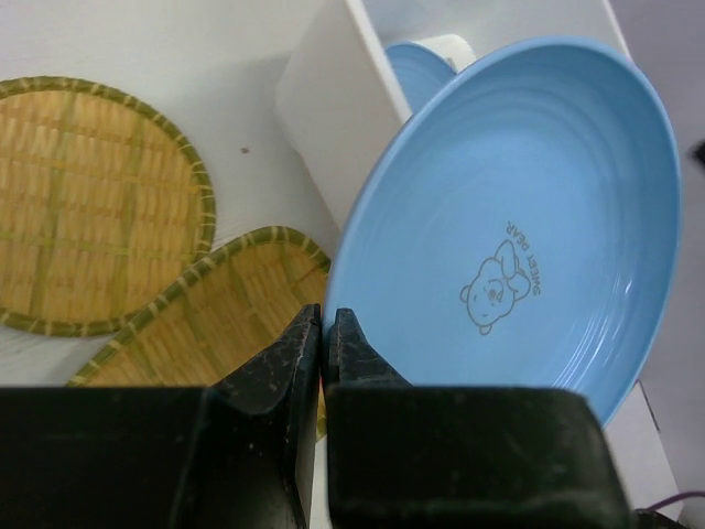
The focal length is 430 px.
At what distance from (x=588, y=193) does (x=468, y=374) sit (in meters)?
0.103

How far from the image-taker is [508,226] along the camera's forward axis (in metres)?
0.185

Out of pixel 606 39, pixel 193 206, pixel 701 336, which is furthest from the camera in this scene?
pixel 701 336

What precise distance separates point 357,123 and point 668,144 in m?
0.178

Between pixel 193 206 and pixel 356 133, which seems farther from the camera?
pixel 193 206

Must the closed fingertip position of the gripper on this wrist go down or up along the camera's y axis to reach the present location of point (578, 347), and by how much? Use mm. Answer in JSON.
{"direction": "down", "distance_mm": 25}

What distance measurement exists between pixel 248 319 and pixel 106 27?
0.254 m

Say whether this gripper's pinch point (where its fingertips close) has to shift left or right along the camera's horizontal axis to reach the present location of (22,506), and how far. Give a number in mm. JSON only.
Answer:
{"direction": "left", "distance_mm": 16}

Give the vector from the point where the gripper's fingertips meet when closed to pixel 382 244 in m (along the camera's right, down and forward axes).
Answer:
(0.019, -0.025, 0.002)

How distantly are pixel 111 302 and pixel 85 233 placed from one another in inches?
2.06

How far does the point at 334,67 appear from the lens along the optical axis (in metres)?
0.291

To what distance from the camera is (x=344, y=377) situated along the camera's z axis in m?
0.085

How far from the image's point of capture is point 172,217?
0.326m

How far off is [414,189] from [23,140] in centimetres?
27.6

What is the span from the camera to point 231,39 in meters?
0.389

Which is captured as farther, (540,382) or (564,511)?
(540,382)

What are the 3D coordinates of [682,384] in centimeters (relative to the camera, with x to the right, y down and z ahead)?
(48.5, 16.5, 61.3)

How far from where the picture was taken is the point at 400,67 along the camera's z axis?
17.62 inches

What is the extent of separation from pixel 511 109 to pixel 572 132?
3.9 centimetres

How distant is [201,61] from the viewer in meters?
0.371

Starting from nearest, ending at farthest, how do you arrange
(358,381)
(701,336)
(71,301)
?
(358,381) → (71,301) → (701,336)

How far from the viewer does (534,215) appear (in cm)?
19.2

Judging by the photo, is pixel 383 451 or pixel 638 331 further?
pixel 638 331

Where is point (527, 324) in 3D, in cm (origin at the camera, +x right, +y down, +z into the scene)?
(8.8, 2.7, 20.7)

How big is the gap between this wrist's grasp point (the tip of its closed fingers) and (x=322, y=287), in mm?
225

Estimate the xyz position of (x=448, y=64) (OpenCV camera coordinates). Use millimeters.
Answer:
(119, -232, 488)

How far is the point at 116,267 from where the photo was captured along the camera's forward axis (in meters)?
0.303
